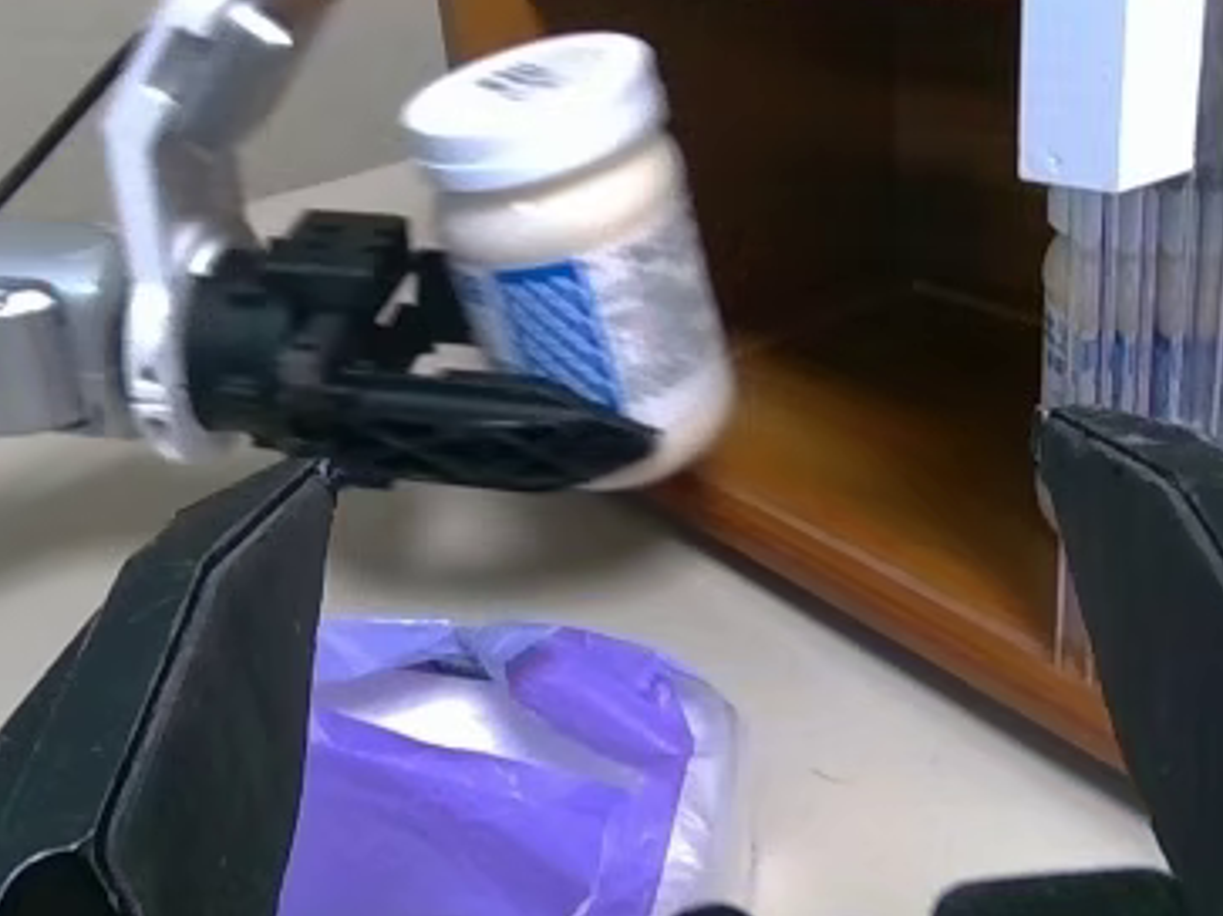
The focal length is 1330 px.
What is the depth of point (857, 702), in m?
0.294
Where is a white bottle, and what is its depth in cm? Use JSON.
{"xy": [571, 234], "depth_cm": 27.7}
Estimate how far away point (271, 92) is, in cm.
30.9
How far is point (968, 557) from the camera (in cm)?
30.6
